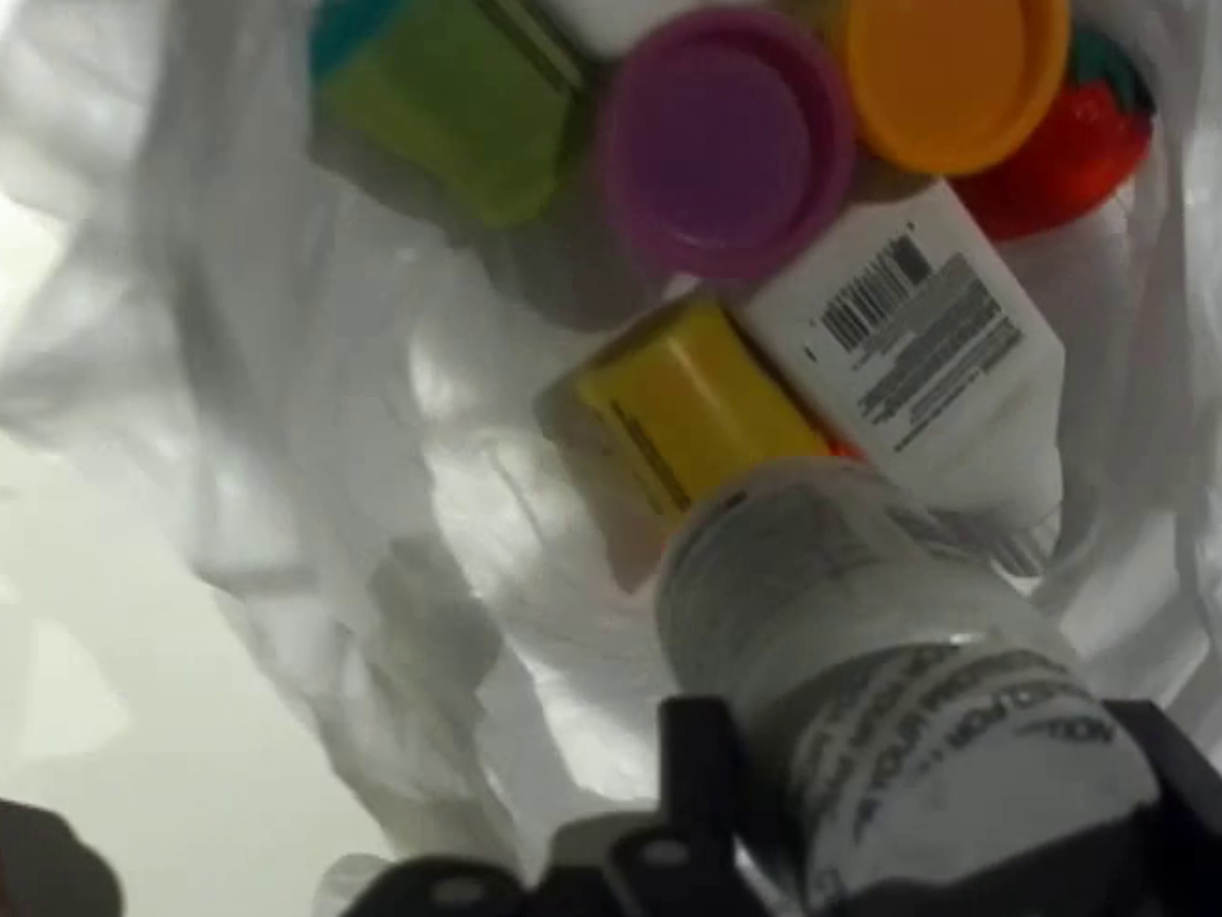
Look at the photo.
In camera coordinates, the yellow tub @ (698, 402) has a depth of 11.9 in.
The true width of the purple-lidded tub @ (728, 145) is 2.0 in.
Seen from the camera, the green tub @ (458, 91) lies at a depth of 10.3 in.
